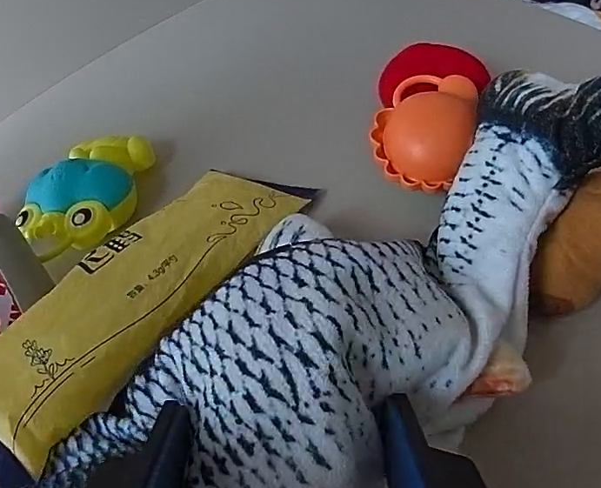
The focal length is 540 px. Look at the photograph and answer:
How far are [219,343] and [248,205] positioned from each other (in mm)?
82

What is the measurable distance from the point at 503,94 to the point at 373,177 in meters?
0.07

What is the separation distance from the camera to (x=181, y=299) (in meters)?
0.15

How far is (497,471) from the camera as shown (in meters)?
0.12

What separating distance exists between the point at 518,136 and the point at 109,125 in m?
0.22

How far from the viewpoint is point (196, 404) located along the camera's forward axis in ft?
0.35

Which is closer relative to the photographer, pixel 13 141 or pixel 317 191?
pixel 317 191

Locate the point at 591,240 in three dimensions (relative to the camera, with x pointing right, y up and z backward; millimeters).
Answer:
(79, 2, -129)

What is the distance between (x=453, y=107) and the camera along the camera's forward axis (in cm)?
18.2

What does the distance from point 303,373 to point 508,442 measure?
0.07m

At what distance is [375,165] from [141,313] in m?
0.11

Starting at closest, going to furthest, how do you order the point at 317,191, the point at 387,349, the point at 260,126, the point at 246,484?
the point at 246,484
the point at 387,349
the point at 317,191
the point at 260,126

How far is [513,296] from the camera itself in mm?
130

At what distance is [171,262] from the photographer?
0.16 m

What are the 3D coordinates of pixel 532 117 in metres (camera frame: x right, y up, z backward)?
(0.063, 0.035, -0.133)

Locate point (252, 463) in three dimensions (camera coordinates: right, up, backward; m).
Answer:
(-0.009, -0.042, -0.097)

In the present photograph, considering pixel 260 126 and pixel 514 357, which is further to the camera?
pixel 260 126

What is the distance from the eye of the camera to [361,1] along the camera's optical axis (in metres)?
0.32

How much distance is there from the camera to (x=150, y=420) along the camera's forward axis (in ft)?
0.37

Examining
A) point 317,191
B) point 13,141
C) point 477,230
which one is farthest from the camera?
point 13,141

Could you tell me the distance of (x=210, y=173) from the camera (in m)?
0.20

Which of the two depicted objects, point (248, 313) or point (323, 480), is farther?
point (248, 313)

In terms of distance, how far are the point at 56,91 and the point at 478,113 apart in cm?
29.3
